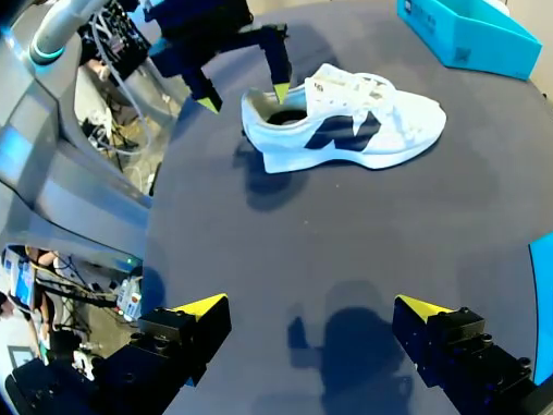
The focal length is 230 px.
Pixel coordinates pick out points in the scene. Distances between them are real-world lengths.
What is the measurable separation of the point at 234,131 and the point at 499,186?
1.532 ft

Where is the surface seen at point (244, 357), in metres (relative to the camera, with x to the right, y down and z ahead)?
(-0.050, 0.198, 0.256)

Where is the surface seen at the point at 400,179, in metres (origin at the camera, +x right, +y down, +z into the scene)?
(0.168, -0.041, 0.279)

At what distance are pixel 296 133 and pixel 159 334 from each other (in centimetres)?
24.8

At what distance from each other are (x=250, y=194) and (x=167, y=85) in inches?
63.44

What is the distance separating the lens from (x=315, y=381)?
21.8cm

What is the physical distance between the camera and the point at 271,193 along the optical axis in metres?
0.33

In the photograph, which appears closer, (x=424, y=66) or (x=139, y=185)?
(x=424, y=66)

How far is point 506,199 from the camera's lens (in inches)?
8.22

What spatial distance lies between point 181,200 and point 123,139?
2387 millimetres

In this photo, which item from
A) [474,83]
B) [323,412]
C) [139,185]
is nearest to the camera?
[323,412]

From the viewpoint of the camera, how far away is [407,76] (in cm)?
34.8

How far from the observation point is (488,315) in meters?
0.17

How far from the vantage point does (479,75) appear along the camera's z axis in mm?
299

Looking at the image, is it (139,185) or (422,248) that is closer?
(422,248)

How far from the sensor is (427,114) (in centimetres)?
24.2

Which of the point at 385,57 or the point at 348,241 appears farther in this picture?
the point at 385,57

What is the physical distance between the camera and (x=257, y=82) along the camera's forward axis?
462 millimetres

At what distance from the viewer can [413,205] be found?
261 mm

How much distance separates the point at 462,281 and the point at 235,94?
0.54 m

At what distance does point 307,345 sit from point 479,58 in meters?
0.65

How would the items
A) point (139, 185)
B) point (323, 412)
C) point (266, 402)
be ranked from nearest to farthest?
point (323, 412) < point (266, 402) < point (139, 185)

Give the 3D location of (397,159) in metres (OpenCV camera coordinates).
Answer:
(0.164, -0.068, 0.277)
